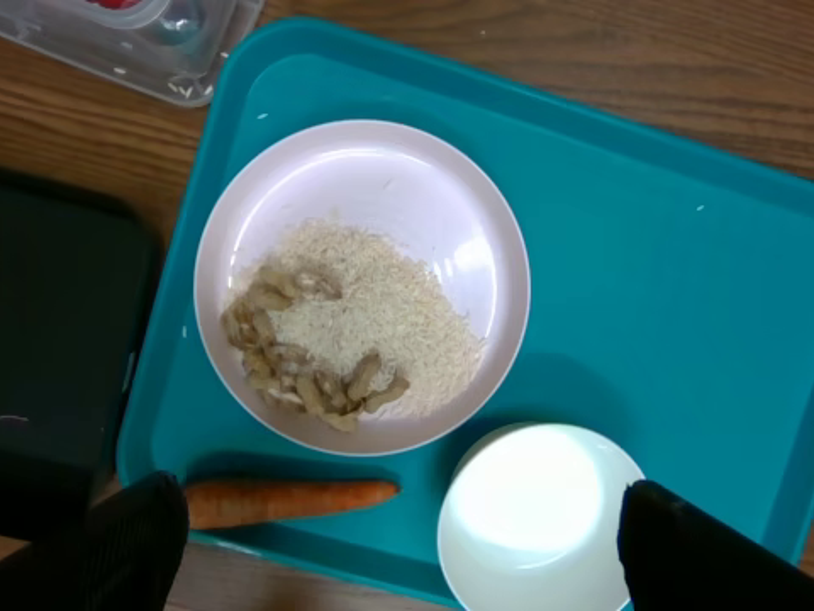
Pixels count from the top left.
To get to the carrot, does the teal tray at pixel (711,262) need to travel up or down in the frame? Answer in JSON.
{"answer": "down"}
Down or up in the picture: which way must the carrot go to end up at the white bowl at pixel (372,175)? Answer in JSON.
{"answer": "up"}
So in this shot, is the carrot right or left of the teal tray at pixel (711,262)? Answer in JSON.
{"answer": "left"}
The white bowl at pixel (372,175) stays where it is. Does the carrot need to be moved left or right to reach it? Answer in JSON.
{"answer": "right"}
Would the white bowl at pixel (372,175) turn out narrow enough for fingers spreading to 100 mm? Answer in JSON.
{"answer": false}
